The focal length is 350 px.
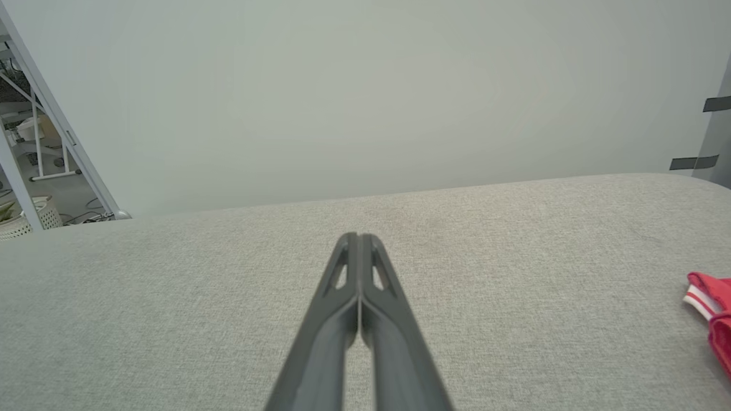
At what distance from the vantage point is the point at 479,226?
362mm

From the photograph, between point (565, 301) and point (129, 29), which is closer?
point (565, 301)

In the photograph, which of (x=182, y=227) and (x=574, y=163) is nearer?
(x=182, y=227)

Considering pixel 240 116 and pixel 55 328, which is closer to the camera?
pixel 55 328

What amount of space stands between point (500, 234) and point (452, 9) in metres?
0.34

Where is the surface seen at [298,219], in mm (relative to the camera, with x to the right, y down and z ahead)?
(-83, 18, 429)

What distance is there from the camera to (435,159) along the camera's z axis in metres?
0.63

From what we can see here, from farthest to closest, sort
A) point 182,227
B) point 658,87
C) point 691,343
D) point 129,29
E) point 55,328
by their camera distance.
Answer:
1. point 129,29
2. point 658,87
3. point 182,227
4. point 55,328
5. point 691,343

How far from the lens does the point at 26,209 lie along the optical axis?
1087 mm

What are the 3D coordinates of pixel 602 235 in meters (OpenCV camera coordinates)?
(0.213, 0.027, 0.324)

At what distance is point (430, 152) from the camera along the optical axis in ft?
2.05

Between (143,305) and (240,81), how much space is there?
432 mm

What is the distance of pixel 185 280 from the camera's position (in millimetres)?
342

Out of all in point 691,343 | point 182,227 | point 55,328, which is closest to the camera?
point 691,343

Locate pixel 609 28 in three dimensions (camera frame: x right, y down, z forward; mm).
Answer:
(330, -240, 486)

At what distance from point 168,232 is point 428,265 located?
34.3 cm

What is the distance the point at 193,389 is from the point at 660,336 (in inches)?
12.38

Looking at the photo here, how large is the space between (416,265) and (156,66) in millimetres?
614

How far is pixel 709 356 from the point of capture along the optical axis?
21.4cm

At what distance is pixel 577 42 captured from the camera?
19.75 inches

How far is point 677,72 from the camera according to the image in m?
0.50

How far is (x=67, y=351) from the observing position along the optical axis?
28.1 centimetres

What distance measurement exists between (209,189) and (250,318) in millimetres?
551
